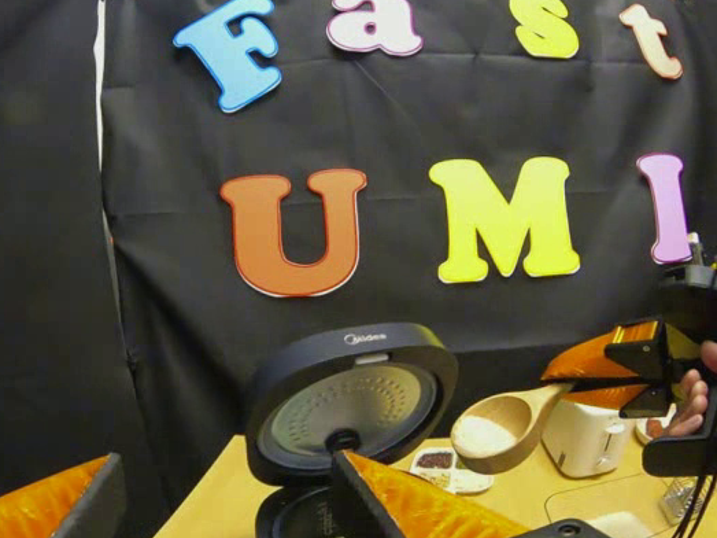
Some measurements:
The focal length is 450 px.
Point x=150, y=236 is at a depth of 88cm.
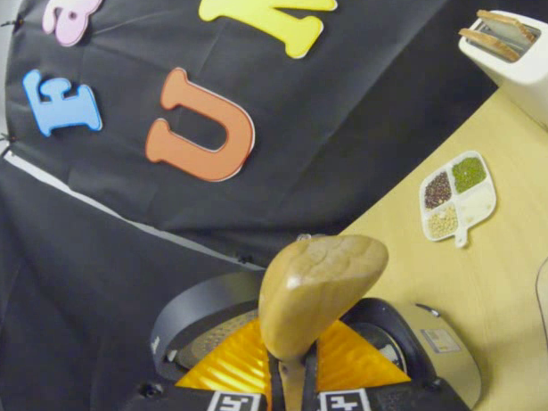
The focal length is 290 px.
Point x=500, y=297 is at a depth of 30cm.
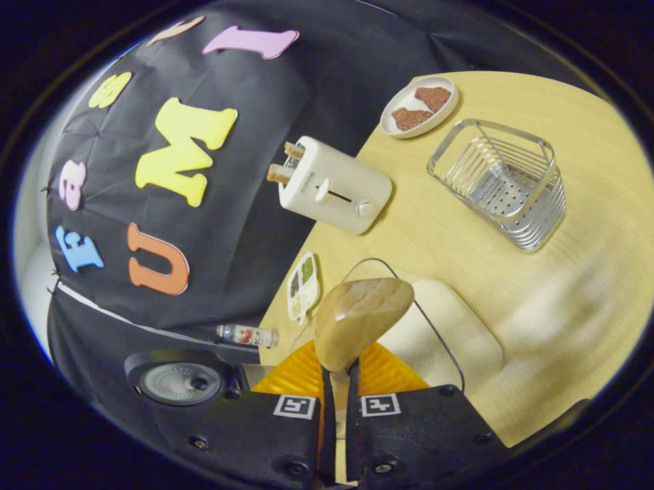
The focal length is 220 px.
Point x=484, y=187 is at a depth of 19cm.
